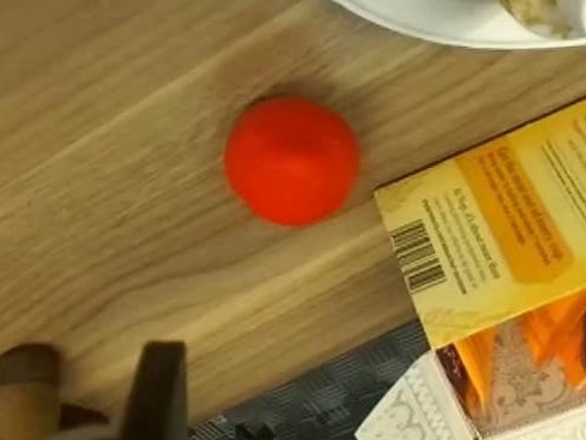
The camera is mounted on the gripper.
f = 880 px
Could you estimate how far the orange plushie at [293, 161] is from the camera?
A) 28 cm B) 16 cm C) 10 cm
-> A) 28 cm
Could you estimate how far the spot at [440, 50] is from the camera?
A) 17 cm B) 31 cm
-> B) 31 cm
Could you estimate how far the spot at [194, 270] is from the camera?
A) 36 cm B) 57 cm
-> A) 36 cm
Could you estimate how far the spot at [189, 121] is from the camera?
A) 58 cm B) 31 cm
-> B) 31 cm
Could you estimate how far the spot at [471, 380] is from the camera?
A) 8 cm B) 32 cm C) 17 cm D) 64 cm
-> B) 32 cm
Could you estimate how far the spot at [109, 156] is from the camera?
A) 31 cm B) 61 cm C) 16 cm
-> A) 31 cm
